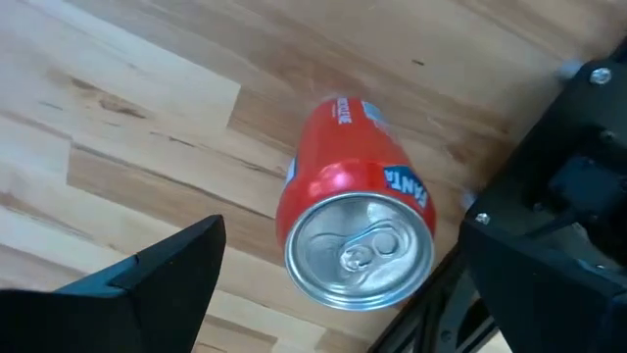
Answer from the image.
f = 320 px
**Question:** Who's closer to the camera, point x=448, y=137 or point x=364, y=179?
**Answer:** Point x=364, y=179

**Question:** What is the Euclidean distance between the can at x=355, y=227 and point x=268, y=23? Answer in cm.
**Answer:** 14.2 centimeters

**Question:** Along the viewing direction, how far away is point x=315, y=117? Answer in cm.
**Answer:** 19.1 centimeters

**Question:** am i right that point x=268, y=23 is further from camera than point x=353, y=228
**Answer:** Yes

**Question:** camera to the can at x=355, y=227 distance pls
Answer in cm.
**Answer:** 12.0 centimeters

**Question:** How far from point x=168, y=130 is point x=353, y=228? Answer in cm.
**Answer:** 16.8 centimeters

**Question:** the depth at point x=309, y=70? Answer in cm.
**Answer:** 20.5 centimeters

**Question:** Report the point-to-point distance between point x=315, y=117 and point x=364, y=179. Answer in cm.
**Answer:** 8.5 centimeters

